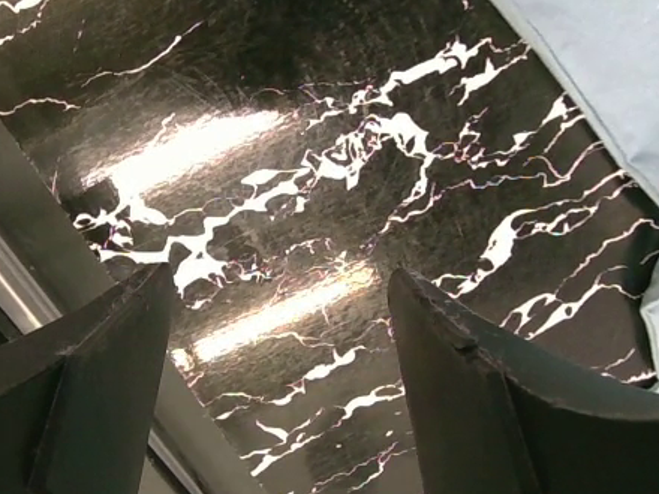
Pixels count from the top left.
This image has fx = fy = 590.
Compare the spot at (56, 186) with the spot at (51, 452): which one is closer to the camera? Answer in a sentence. In the depth comparison of the spot at (56, 186) and the spot at (51, 452), the closer one is the spot at (51, 452).
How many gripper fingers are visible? Two fingers
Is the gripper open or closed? The gripper is open.
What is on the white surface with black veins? The surface is actually black with white veins, and pale blue fabric lies on it at the right.
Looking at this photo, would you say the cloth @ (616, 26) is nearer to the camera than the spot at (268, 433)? Yes
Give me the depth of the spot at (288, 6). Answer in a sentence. From the look of it, the spot at (288, 6) is 8.9 inches from the camera.
